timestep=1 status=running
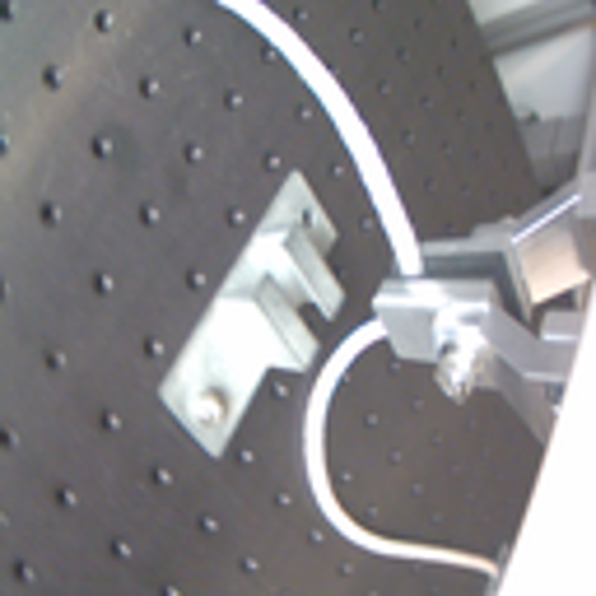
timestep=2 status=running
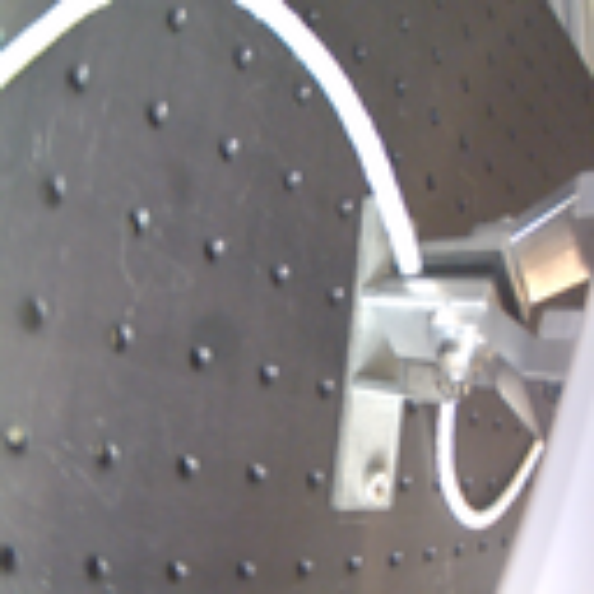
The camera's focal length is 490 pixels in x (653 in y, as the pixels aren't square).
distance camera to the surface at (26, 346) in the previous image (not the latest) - 140 mm
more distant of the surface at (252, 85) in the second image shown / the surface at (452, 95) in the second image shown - the surface at (452, 95) in the second image shown
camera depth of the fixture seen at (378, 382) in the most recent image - 165 mm
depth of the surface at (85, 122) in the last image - 122 mm
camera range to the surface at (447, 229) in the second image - 217 mm
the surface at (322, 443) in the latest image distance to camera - 169 mm
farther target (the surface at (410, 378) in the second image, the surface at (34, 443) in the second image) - the surface at (410, 378) in the second image
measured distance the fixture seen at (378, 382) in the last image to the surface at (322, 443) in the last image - 26 mm
